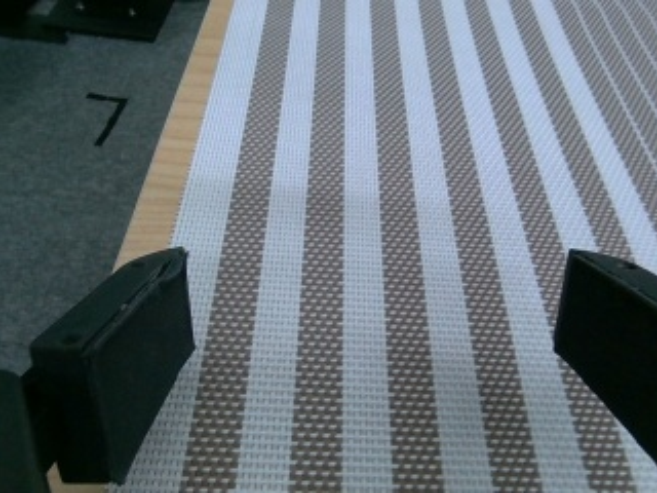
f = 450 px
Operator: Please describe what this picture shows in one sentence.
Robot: The picture shows the two black fingers of a gripper above a woven mat with white and brown stripes, with a light wooden edge and a grey, fabric-like surface visible on the left.
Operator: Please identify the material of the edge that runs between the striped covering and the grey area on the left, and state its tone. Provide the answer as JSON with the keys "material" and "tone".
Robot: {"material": "wood or wood-look", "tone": "light"}
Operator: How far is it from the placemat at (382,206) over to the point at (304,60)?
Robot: Best guess: 2.9 inches.
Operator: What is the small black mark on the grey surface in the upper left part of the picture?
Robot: A bent strip resembling the numeral 7
